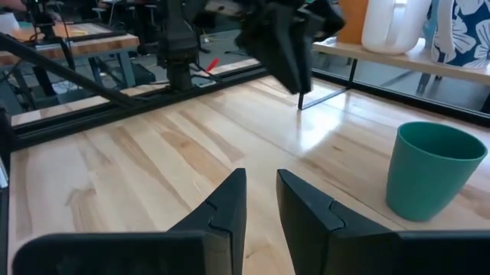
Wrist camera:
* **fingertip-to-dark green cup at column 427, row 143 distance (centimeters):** 29
